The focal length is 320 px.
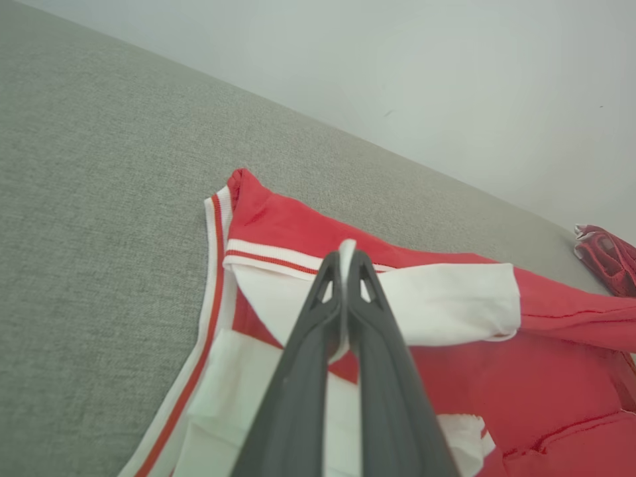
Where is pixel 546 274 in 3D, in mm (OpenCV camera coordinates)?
(266, 42, 350)

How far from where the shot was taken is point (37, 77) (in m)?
0.227

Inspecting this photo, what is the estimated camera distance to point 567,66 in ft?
1.747

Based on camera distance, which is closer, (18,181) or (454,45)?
(18,181)

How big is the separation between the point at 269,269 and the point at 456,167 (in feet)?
1.989

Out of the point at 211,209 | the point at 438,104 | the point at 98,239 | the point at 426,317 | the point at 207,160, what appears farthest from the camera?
the point at 438,104

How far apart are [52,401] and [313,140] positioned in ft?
0.927

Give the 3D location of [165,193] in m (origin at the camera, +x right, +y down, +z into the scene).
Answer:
(-0.089, -0.026, 0.197)

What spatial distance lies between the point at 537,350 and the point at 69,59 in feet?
1.425

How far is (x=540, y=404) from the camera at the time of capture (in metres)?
0.205

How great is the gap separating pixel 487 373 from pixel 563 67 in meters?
0.604

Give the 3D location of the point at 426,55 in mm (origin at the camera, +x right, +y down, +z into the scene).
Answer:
(175, -295, 512)

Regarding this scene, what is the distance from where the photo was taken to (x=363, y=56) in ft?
1.672

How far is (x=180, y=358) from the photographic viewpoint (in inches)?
5.62

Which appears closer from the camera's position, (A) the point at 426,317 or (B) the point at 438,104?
(A) the point at 426,317

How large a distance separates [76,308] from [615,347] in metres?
0.368

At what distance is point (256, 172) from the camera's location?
24.4 centimetres

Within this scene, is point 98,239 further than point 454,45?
No

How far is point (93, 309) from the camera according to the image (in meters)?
0.141

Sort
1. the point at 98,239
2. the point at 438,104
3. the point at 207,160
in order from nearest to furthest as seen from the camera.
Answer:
the point at 98,239 → the point at 207,160 → the point at 438,104

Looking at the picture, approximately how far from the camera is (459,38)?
49.6cm

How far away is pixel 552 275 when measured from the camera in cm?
35.8

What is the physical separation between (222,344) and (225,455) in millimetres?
44
